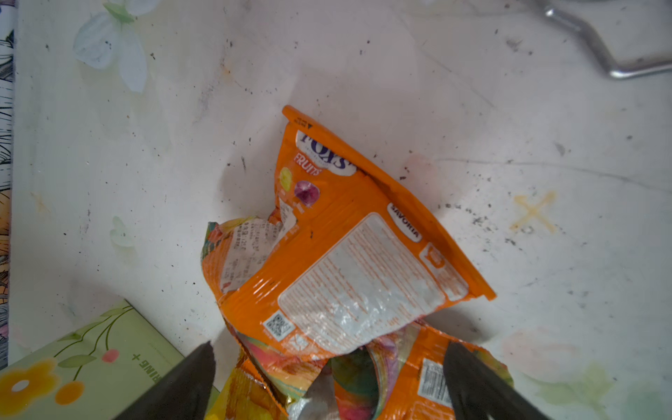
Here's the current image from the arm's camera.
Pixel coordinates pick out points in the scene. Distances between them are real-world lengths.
Find the distance between point (586, 251) and point (442, 40).
13.1 cm
Figure out whether point (535, 292) or point (341, 330) is nearer the camera.
point (341, 330)
Compare the depth of point (455, 267) and point (588, 282). Which is farther?
point (588, 282)
camera to point (453, 62) distance pls
12.4 cm
Depth estimate for point (442, 40), please.
12.3 cm
